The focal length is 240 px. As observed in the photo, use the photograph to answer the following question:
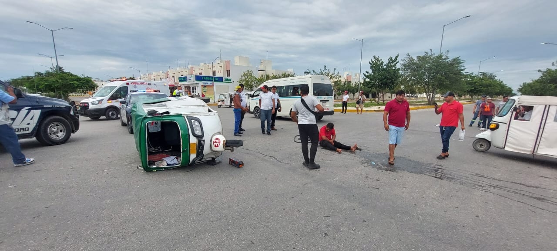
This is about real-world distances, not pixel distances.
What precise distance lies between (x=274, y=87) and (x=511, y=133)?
6.90 m

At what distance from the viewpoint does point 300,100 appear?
475 cm

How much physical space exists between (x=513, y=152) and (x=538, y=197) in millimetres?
3843

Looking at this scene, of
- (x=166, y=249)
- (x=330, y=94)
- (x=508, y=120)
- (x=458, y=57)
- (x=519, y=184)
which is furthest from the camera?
(x=458, y=57)

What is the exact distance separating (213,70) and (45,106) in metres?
44.6

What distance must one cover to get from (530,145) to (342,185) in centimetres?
495

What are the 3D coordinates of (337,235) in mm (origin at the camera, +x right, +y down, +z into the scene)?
(658, 1222, 2648)

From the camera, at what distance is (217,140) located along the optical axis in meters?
4.45

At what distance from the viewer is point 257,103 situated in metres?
14.0

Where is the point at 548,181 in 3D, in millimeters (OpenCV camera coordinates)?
(5074, 1041, 4449)

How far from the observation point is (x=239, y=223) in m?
2.84

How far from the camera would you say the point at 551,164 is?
17.9ft

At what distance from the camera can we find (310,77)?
11.7 m

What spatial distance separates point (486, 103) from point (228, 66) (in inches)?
1656

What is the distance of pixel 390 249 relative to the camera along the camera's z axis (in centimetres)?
241

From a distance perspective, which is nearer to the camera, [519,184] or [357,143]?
[519,184]

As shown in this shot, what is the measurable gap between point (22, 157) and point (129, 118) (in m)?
3.73

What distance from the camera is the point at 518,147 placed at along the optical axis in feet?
18.4

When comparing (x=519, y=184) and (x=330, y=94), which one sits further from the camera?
(x=330, y=94)

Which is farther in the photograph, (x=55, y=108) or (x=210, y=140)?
(x=55, y=108)

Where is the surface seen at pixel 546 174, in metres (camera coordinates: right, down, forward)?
(5.39, 0.99, 4.77)

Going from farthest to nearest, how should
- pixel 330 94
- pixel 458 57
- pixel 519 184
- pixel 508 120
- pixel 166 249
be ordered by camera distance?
pixel 458 57 → pixel 330 94 → pixel 508 120 → pixel 519 184 → pixel 166 249

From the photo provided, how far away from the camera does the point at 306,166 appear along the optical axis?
16.2 feet
